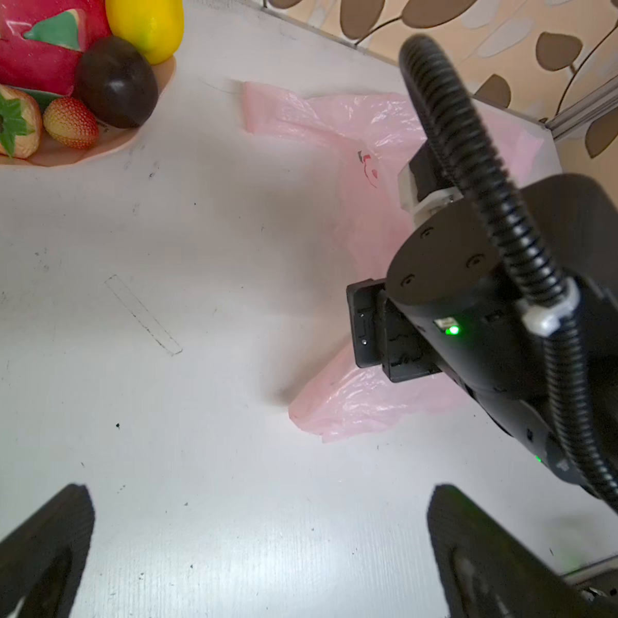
<question>With the least rotation, the arm should get the strawberry at (69,121) off the edge of the image. Should the camera yaw left or right?</question>
<answer>right</answer>
<question>Should the gripper head left in the camera's view if it wants to get sideways closer to the lemon at (148,22)?</question>
<answer>yes</answer>
<question>Does the left half of the photo contain more or less of the lemon at (148,22) than the right half?</question>
<answer>more</answer>
<question>With the camera turning leftward, would whatever is at the centre of the current view leave the shot earlier or later than the strawberry at (69,121)?</question>
<answer>earlier</answer>
<question>If the gripper ignored the item closer to the image's bottom edge, which of the lemon at (148,22) or the strawberry at (69,121) would it pick?</question>
<answer>the lemon</answer>
